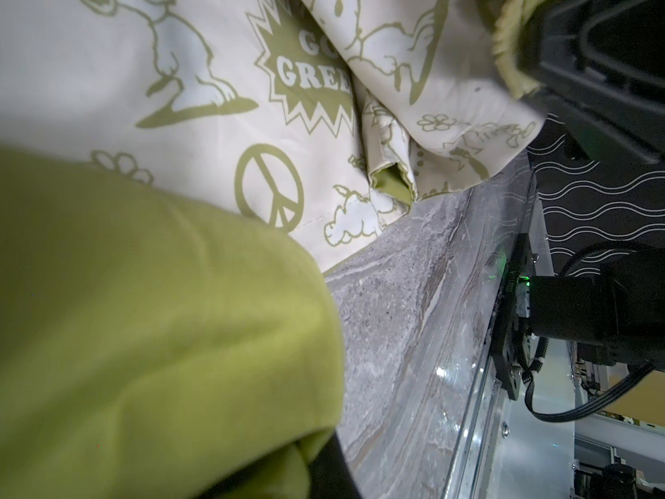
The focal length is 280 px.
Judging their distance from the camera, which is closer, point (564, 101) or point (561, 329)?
point (564, 101)

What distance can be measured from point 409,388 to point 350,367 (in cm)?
5.6

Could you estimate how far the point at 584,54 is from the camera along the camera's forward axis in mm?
85

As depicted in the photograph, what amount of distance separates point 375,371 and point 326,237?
70 mm

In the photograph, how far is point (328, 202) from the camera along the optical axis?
11.0cm

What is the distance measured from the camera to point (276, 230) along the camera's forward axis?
92mm

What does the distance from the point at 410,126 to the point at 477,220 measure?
180mm

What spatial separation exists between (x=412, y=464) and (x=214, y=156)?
176mm

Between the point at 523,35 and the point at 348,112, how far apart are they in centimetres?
5.9

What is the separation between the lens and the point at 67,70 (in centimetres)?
5.5

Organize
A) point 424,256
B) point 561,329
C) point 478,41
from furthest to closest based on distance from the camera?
point 561,329, point 424,256, point 478,41

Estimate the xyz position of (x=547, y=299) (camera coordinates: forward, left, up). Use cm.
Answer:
(32.1, -22.4, -4.8)

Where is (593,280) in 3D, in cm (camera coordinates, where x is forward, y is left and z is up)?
(31.2, -26.2, -2.8)

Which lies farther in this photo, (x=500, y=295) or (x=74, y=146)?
(x=500, y=295)

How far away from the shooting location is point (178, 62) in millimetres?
70

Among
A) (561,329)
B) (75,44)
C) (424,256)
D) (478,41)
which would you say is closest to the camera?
(75,44)

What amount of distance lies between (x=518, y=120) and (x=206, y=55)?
111 millimetres

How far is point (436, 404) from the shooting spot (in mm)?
187

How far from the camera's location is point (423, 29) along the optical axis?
0.311ft

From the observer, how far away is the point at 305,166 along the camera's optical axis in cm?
10.2

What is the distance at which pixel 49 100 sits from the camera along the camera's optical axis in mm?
53

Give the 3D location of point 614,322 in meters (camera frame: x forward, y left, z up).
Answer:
(0.288, -0.258, -0.062)

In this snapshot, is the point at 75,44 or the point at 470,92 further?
the point at 470,92
